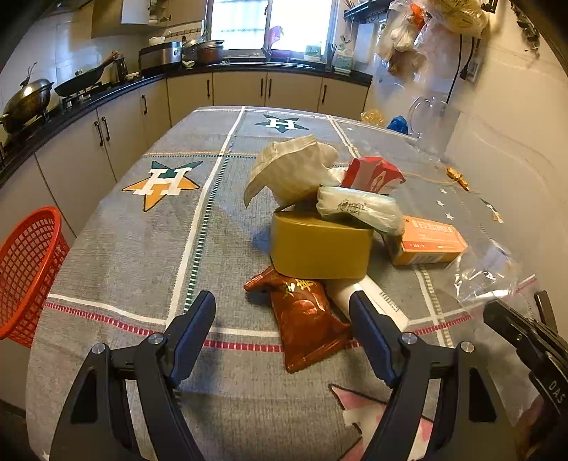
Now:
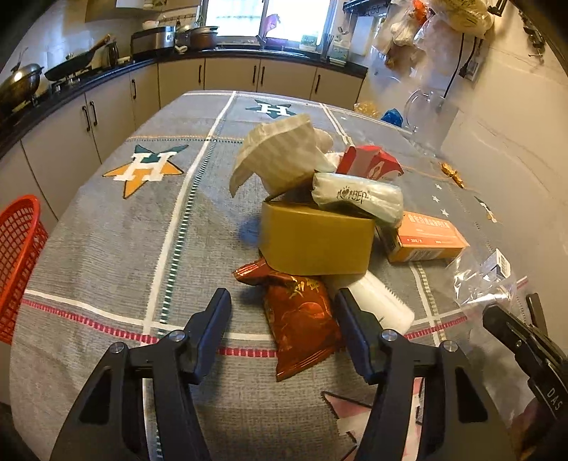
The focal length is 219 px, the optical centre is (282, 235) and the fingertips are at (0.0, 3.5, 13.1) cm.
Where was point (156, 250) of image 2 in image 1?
[177, 258]
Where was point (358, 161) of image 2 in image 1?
[361, 172]
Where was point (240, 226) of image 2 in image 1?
[254, 235]
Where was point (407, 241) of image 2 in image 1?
[409, 246]
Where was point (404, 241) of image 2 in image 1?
[407, 246]
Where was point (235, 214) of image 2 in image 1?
[248, 224]
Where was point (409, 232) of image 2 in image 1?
[412, 237]
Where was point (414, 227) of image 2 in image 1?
[417, 232]
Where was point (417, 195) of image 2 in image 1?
[421, 201]
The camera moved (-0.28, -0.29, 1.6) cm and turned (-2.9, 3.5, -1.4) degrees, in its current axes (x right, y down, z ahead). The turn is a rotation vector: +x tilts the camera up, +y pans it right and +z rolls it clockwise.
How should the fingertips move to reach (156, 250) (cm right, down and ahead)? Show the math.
Same point in image 1: (177, 258)
Lens distortion: too large to triangulate
Depth by eye ≈ 13.8 cm
Right of the camera ≈ -9.1 cm
Down from the camera ≈ 1.1 cm
From the fingertips = (right, down, depth) − fingertips = (-9.1, 1.1, 13.8) − (0.0, 3.5, 13.1) = (-9.1, -2.4, 0.7) cm
Between the fingers? no
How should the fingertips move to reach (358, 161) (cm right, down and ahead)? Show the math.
Same point in image 1: (361, 172)
Lens distortion: small
With the camera's turn undone = (361, 172) rotated by (2.9, -3.5, 1.4) degrees = (349, 163)
Parallax in x = 349 − 358 = -9 px, too small to triangulate
Depth by eye ≈ 15.1 cm
Right of the camera ≈ 5.7 cm
Down from the camera ≈ -5.6 cm
From the fingertips = (right, down, depth) − fingertips = (5.7, -5.6, 15.1) − (0.0, 3.5, 13.1) = (5.7, -9.1, 2.0) cm
Between the fingers? no
